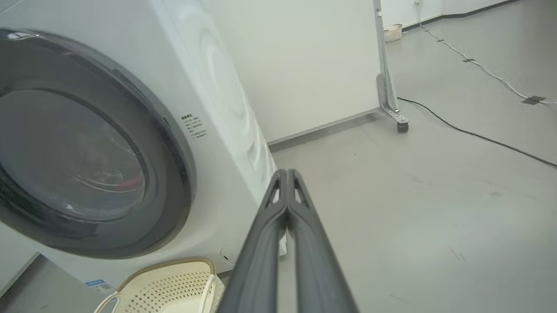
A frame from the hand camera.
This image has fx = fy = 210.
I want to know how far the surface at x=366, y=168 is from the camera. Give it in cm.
80.6 cm

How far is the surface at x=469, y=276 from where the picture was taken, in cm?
41.7 cm

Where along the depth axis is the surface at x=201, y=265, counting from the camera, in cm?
52.7 cm

